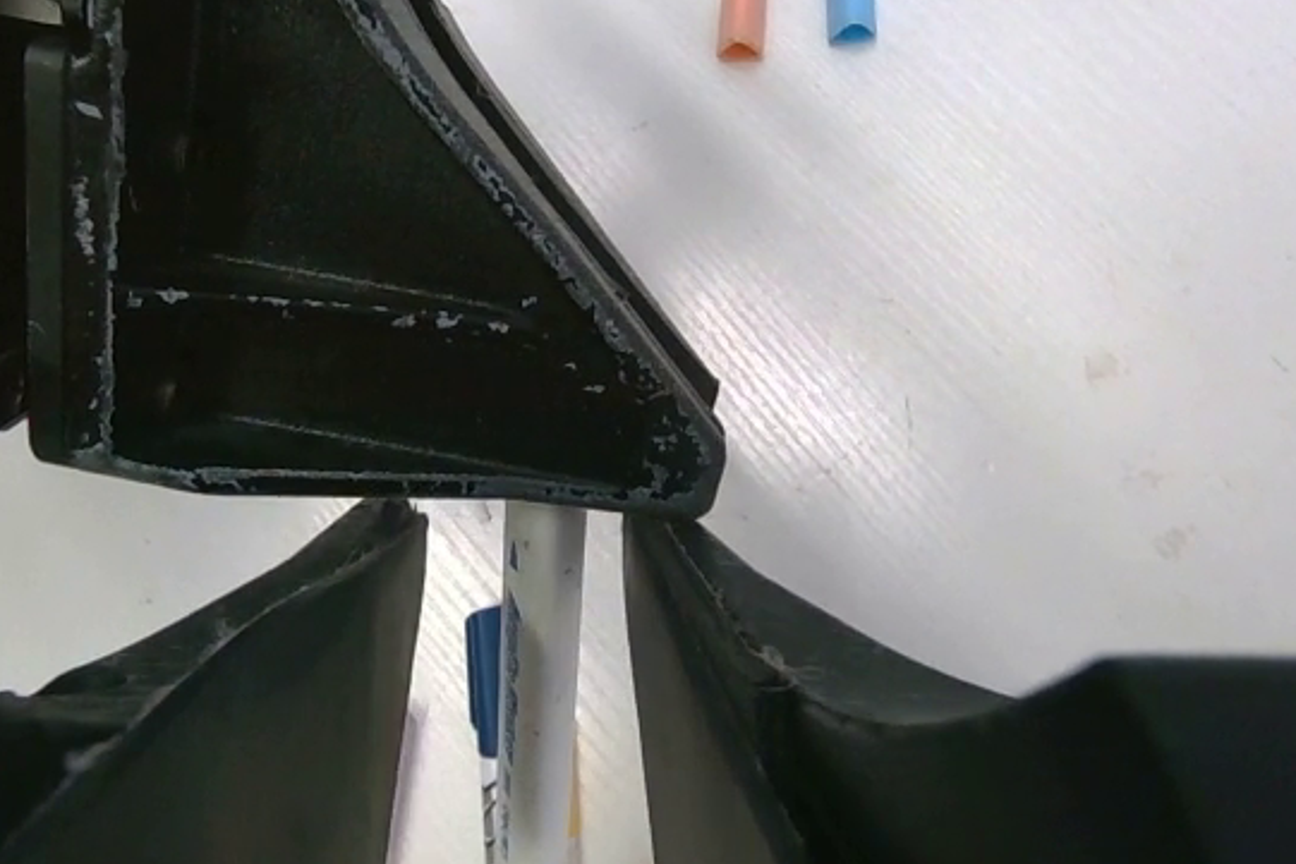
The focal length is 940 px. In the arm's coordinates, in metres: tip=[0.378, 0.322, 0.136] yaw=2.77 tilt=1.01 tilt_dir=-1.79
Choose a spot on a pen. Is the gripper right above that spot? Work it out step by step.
Pen: pixel (547, 537)
Spot straight below the gripper: (630, 518)
Error right in the picture: about 0.005 m, after correcting for the viewing angle (in raw pixels, the point is left of the landing spot)
Error up in the picture: about -0.002 m
Picture right, in the arm's axes = (cos(yaw), sin(yaw)) = (cos(2.77), sin(2.77)) = (-0.932, 0.363)
Picture up, in the arm's axes = (-sin(yaw), cos(yaw)) = (-0.363, -0.932)
Move = error right * picture right + error up * picture up = 0.005 * (-0.932, 0.363) + (-0.002) * (-0.363, -0.932) = (-0.004, 0.004) m
Target = tip + move = (0.378, 0.322) + (-0.004, 0.004) = (0.374, 0.326) m
Length of the move = sqrt((-0.004)^2 + 0.004^2) = 0.006 m
Lined up (within 0.02 m)? 0.006 < 0.02, so yes
